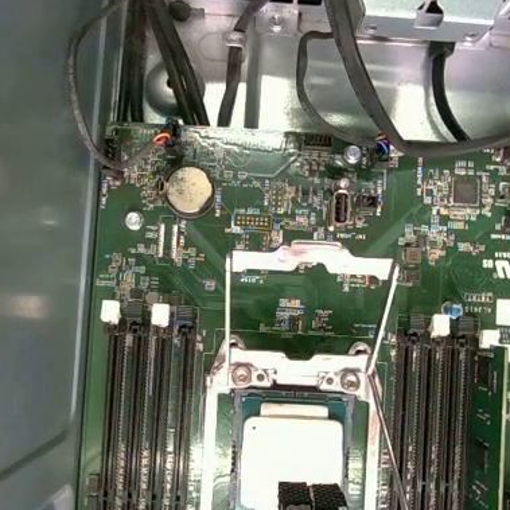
Let's figure out how wide the coin battery is. Round it. Answer in a sentence.
From the image, the width of the coin battery is estimated at 2 cm.
Depth reading at the green board? Round it. Answer in a sentence.
In this image, the depth of the green board is roughly 24 cm.
Please tell me the depth of the cpu cover as seen from the camera. Round it. Answer in a sentence.
The camera sees the cpu cover at a depth of 23 cm.
